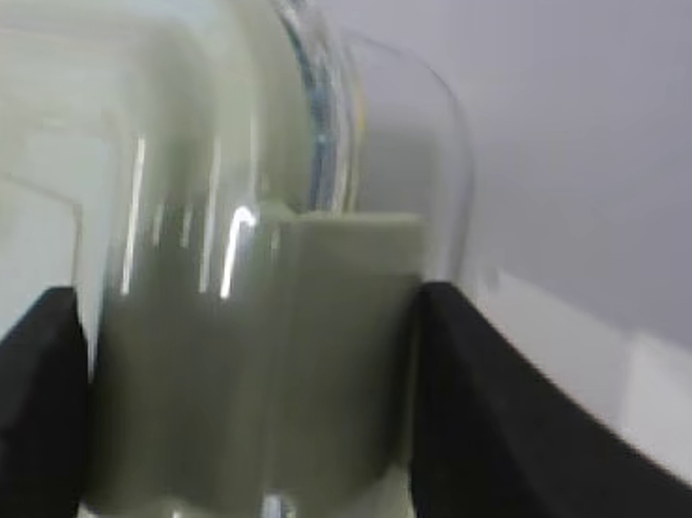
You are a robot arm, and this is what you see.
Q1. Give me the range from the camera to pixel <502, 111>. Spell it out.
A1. Fifteen centimetres

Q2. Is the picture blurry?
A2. Yes, the picture is quite blurry.

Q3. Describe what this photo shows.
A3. A blurry close-up shows a pale greenish, shiny object with a clear, see-through edge between two dark gripper fingers, against a light grey and white background.

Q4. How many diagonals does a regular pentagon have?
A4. Five diagonals

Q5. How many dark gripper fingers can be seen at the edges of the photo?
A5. Two fingers

